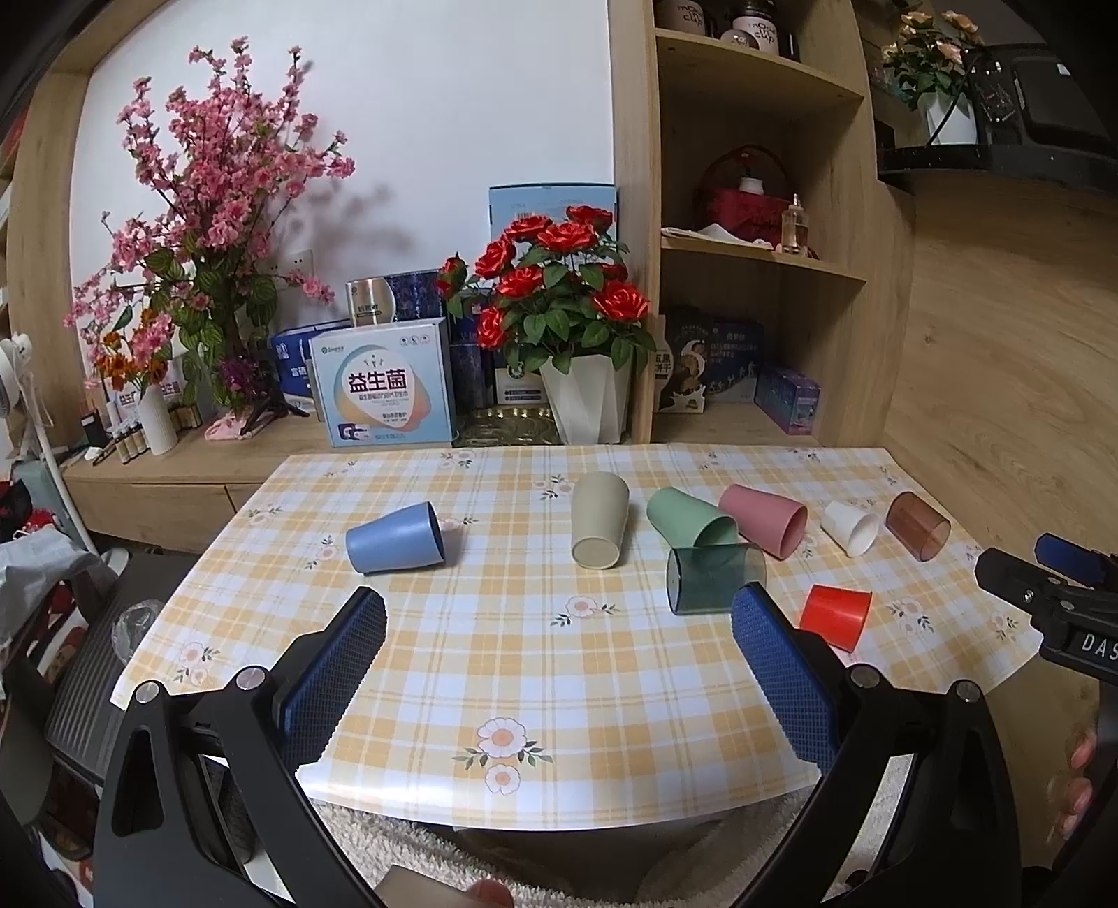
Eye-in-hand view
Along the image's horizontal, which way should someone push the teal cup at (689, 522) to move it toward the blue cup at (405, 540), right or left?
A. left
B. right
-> A.
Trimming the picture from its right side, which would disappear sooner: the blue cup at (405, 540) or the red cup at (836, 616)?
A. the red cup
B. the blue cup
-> A.
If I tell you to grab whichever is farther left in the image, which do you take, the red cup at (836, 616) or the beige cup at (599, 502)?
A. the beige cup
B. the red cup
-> A.
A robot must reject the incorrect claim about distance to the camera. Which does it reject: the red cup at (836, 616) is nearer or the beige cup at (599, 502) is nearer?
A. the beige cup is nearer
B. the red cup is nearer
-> A.
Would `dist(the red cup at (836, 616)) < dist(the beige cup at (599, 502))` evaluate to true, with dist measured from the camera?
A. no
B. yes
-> B.
